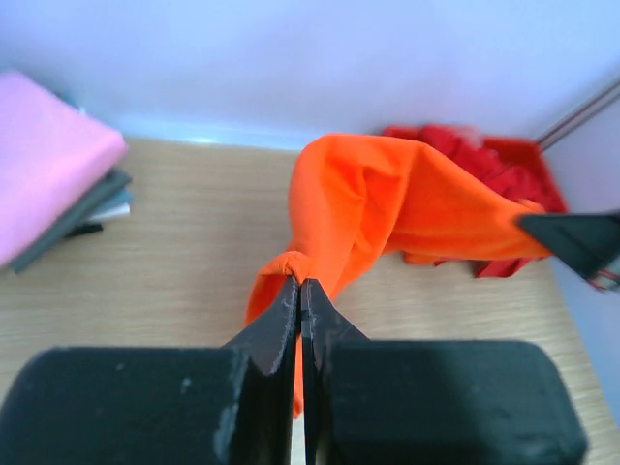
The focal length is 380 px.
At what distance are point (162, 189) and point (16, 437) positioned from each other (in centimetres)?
66.0

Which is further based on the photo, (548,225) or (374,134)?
(374,134)

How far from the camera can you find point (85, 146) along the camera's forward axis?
48.2 cm

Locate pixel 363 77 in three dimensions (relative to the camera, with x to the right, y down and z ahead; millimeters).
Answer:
(92, -273, 657)

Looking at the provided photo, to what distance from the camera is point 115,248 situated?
57.3 cm

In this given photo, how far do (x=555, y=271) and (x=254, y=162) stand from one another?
0.72 meters

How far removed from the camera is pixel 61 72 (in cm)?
55.7

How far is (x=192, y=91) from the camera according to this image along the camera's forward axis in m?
0.63

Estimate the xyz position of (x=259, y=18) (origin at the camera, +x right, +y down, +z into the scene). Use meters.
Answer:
(-0.073, -0.303, 0.530)

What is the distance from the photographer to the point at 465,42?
2.038ft

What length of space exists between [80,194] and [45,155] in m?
0.06

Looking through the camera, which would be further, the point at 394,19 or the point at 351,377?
the point at 394,19

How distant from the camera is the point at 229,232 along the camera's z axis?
64.5 cm

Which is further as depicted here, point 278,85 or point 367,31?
point 278,85

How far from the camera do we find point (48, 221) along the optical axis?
1.529 ft

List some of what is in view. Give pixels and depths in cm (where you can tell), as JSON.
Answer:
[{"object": "folded pink t-shirt", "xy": [44, 160], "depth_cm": 46.3}, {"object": "cloth", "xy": [383, 208]}]

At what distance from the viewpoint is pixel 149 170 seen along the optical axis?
648mm

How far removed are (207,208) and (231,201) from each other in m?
0.04
